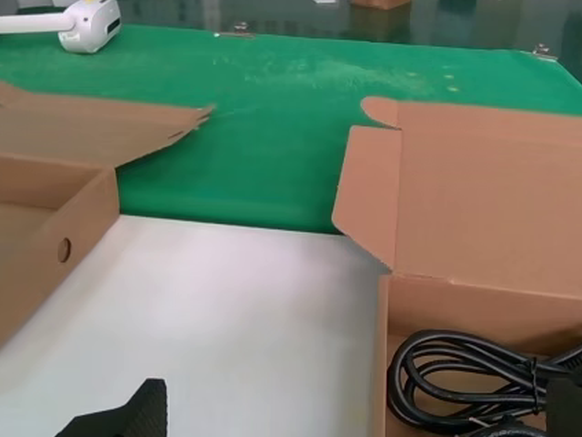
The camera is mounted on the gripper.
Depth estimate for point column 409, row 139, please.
Around 48 centimetres.

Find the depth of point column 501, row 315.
Estimated at 35 centimetres.

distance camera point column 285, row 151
Depth: 60 centimetres.

